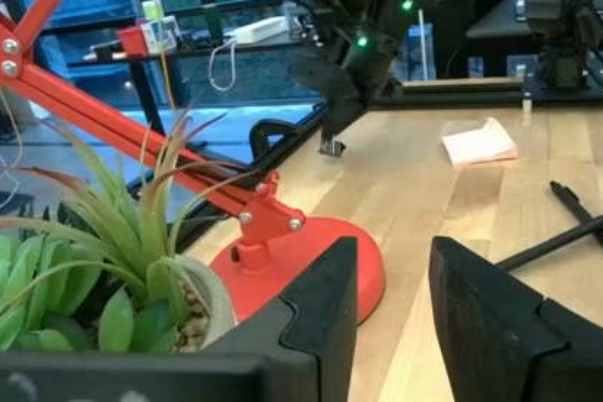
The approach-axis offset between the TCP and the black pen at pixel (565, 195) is 32.9 centimeters.
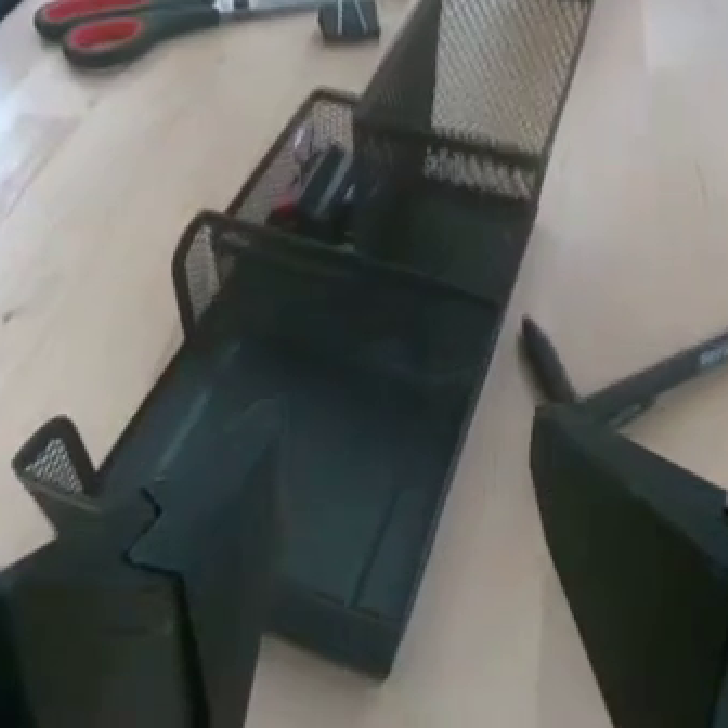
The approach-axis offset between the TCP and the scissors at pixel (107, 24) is 32.3 centimeters.
